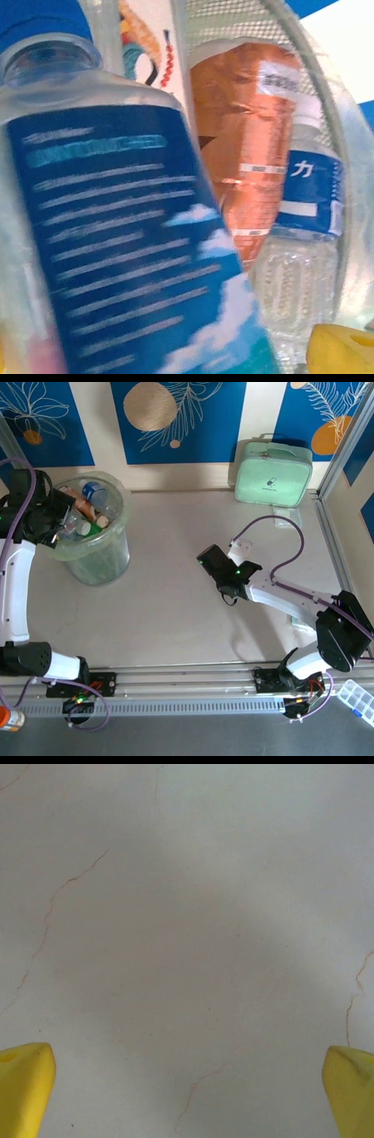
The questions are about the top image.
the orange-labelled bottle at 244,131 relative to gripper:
0.039 metres to the right / 0.036 metres up / 0.086 metres forward
